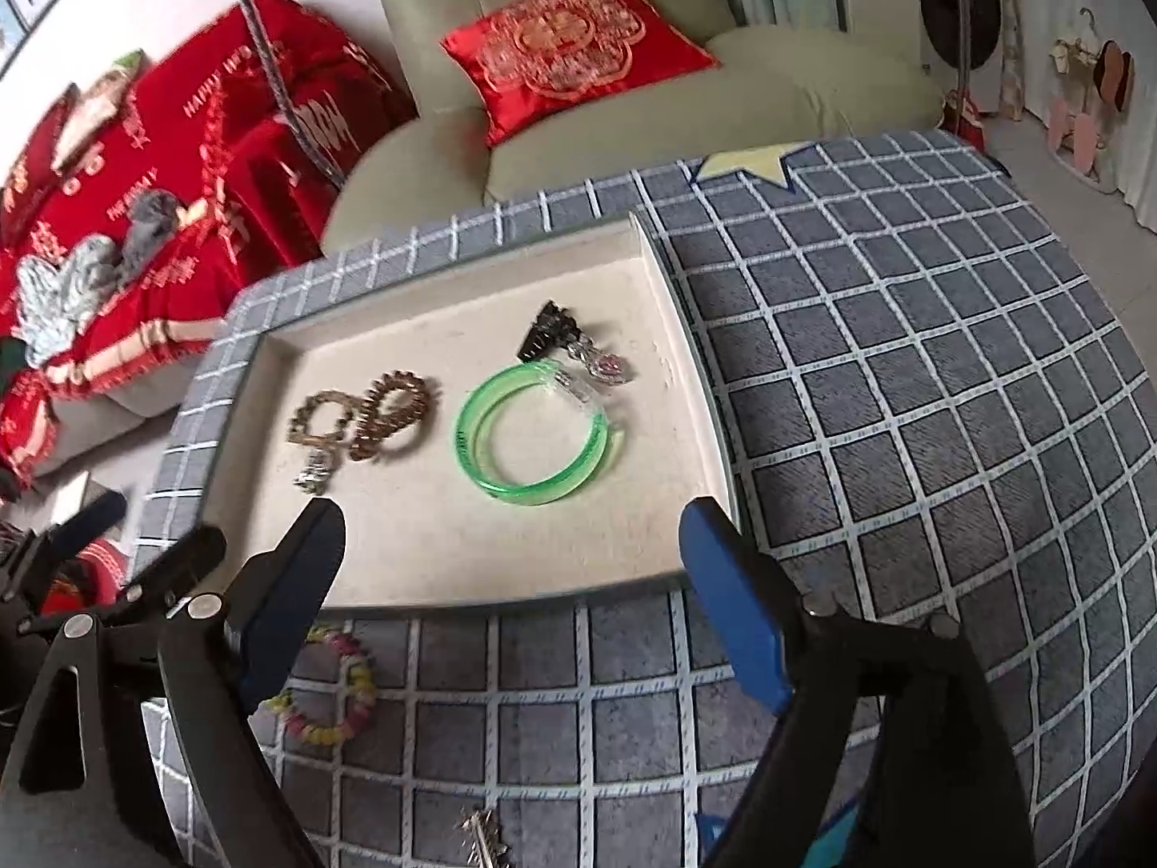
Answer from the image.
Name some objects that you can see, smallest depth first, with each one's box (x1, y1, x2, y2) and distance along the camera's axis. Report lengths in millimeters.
1. colorful beaded bracelet: [265, 626, 377, 746]; 186 mm
2. white shallow box: [202, 218, 736, 609]; 230 mm
3. green plastic bracelet: [454, 360, 609, 506]; 251 mm
4. brown beaded bracelet: [350, 371, 431, 461]; 272 mm
5. brown beaded bracelet: [287, 390, 364, 449]; 299 mm
6. gray clothing: [117, 190, 180, 290]; 1163 mm

